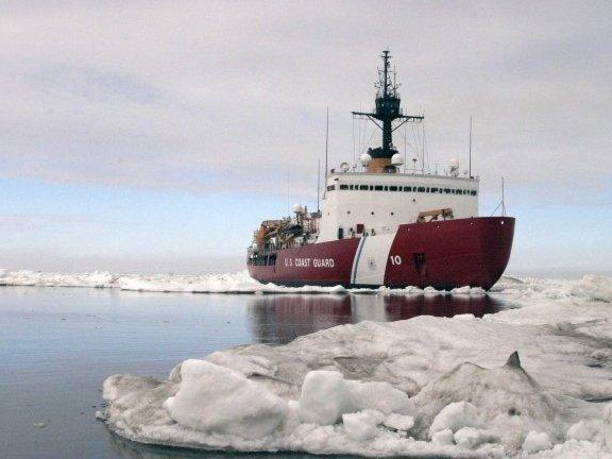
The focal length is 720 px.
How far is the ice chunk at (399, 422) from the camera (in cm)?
803.1
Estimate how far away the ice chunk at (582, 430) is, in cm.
761.7
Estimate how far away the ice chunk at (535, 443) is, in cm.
737.9
